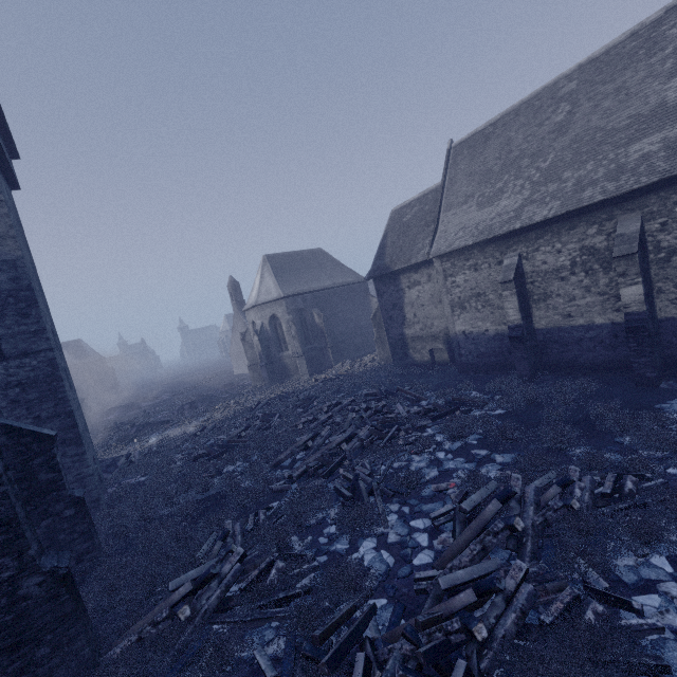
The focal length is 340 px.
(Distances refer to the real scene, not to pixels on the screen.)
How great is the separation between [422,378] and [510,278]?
322 inches

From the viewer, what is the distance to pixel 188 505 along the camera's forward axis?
1117 centimetres

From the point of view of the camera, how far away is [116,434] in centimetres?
2611

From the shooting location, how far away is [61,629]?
5.77m

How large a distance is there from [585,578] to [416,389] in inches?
509

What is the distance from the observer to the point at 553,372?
1562 centimetres

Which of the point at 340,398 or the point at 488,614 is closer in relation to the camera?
the point at 488,614

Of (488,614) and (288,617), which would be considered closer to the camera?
(488,614)

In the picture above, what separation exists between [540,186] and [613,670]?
16202 mm

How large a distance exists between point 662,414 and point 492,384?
6.50 m

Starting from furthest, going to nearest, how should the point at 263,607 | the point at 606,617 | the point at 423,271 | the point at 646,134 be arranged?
the point at 423,271 → the point at 646,134 → the point at 263,607 → the point at 606,617

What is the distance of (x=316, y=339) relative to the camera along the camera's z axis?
31.8 meters

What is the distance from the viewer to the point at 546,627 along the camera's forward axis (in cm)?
468

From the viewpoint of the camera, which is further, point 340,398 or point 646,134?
point 340,398

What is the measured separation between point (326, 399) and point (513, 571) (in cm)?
1532

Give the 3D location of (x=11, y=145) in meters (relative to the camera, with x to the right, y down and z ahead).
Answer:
(-13.59, -8.02, 14.05)

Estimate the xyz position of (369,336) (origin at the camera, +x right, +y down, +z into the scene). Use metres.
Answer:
(3.24, -0.16, 35.12)

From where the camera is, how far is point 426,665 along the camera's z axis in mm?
4512

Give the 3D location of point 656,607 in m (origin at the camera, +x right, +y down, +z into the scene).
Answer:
(4.56, 3.86, 4.85)

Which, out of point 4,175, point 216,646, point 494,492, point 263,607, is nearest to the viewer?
point 216,646

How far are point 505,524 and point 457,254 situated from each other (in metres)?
14.4

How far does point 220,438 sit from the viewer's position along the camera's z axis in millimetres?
18359

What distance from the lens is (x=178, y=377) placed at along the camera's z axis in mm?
72250
